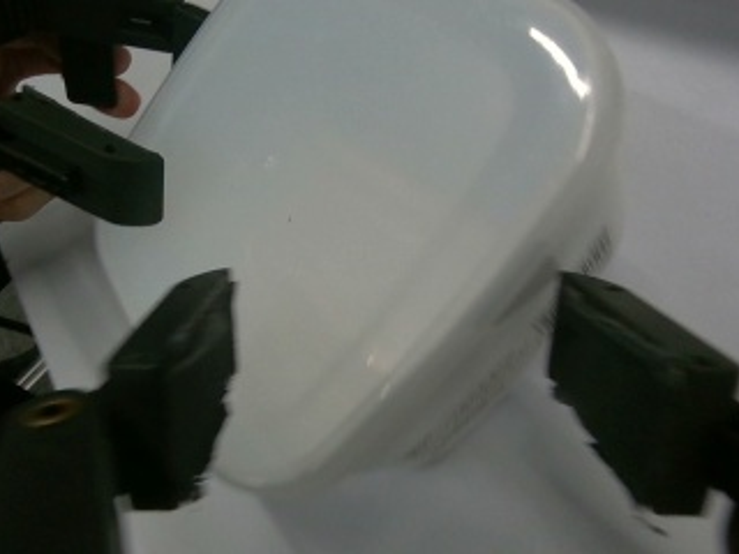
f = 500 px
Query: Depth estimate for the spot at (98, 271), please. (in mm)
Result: 242 mm
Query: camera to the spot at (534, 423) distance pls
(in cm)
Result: 14.2 cm
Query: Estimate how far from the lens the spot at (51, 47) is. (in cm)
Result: 19.0 cm
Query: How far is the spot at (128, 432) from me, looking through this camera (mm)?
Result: 69 mm
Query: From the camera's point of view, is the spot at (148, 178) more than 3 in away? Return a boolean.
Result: true
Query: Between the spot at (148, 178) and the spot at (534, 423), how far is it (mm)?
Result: 126 mm
